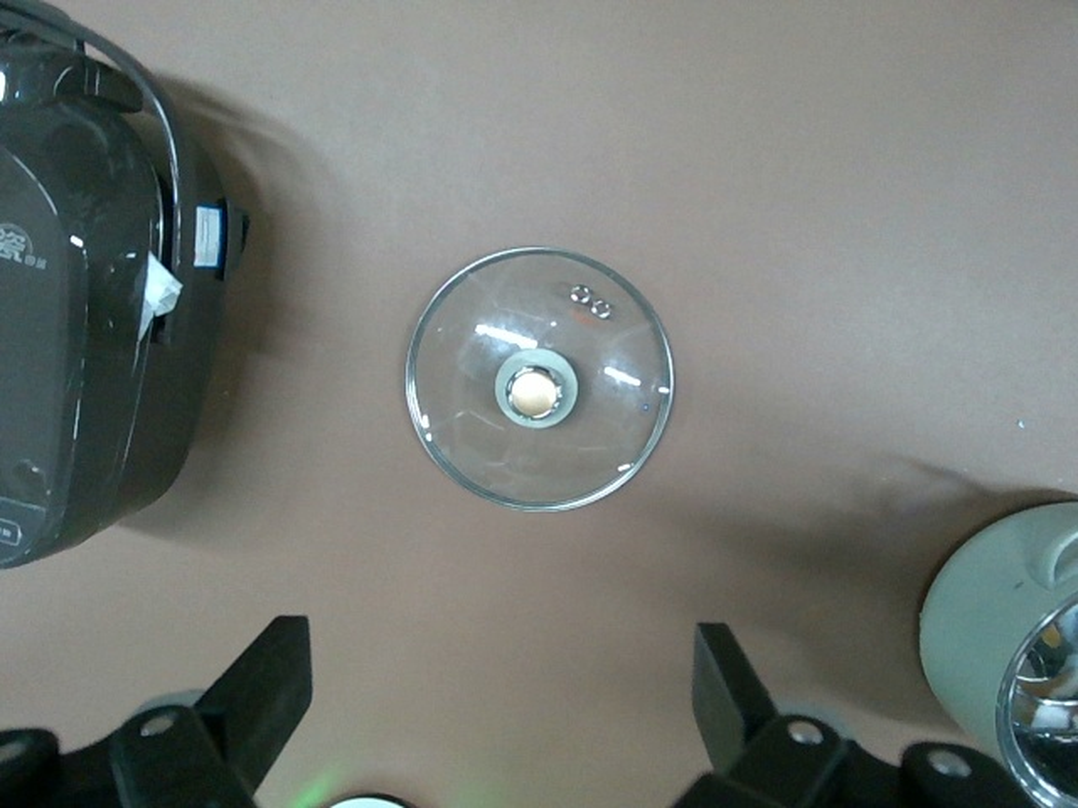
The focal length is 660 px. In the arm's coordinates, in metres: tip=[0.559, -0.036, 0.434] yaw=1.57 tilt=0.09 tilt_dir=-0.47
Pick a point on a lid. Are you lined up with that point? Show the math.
Lid: at (541, 374)
Going straight down, the gripper lands at: (552, 406)
Offset right in the image ≈ -0.008 m
Offset up in the image ≈ 0.026 m
Image right, in the arm's axes = (cos(yaw), sin(yaw)) = (cos(1.57), sin(1.57)) = (0.001, 1.000)
Image up, in the arm's axes = (-sin(yaw), cos(yaw)) = (-1.000, 0.001)
Move = offset right × image right + offset up × image up = -0.008 × (0.001, 1.000) + 0.026 × (-1.000, 0.001) = (-0.026, -0.008) m
New position = tip + move = (0.559, -0.036) + (-0.026, -0.008) = (0.533, -0.044) m
Length of the move = √((-0.026)² + (-0.008)²) = 0.027 m
Lined up (within 0.02 m)? 0.027 ≥ 0.02, so no
